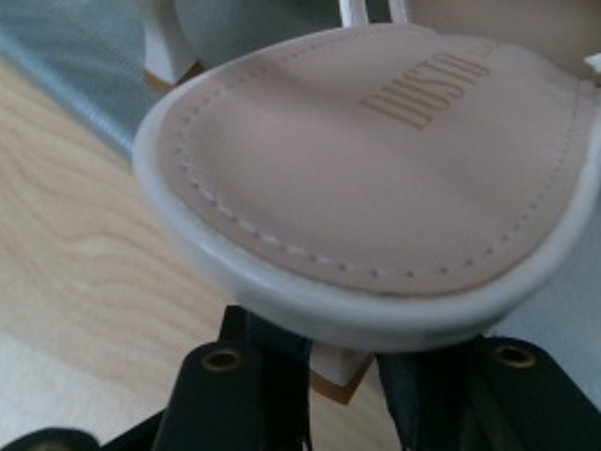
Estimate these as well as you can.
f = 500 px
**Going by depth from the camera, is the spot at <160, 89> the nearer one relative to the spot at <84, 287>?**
No.

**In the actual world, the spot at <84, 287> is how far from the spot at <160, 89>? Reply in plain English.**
Straight-line distance, the spot at <84, 287> to the spot at <160, 89>: 7.2 cm.

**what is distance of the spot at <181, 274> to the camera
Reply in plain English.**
The spot at <181, 274> has a depth from the camera of 15.1 cm.

